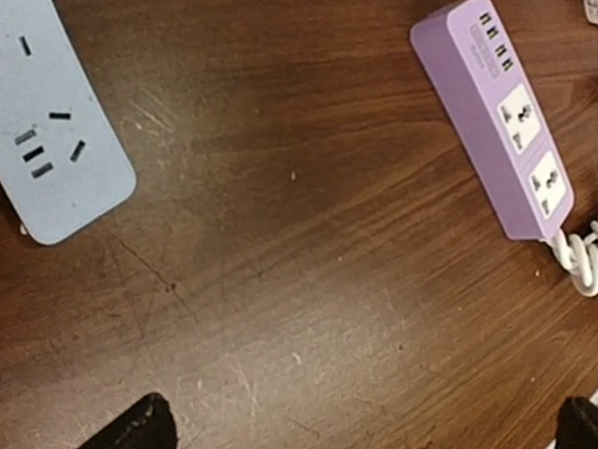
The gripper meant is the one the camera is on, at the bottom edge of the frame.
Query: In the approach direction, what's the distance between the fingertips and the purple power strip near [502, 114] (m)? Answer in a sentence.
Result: The approach-axis offset between the TCP and the purple power strip near [502, 114] is 0.207m.
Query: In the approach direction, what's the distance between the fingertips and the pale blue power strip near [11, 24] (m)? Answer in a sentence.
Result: The approach-axis offset between the TCP and the pale blue power strip near [11, 24] is 0.081m.
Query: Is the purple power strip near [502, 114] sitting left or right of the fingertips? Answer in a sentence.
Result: With the gripper as reference, the purple power strip near [502, 114] sits to the right.
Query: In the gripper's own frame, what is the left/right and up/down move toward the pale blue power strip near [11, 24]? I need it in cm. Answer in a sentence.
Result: To center the pale blue power strip near [11, 24] on the tool axis, the gripper moves 12.2cm to the left and 7.7cm up.
